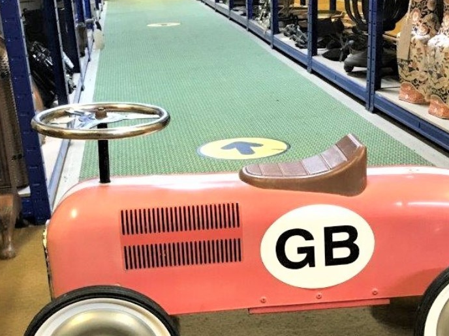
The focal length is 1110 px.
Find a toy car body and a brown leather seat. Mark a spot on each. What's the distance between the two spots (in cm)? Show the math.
Toy car body: at (292, 270), depth ≈ 158.0 cm
Brown leather seat: at (316, 170), depth ≈ 159.0 cm
Gap in the image plane ≈ 14.7 cm
Depth gap = 159.0 − 158.0 = 1.0 cm
Total distance = √(gap in the image plane² + depth gap²) = √(14.7² + 1.0²) = 14.7 cm
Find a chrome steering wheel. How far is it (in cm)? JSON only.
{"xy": [99, 120], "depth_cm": 156.7}
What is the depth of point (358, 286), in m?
1.60
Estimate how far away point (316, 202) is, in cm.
156.0
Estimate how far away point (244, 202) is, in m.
1.56
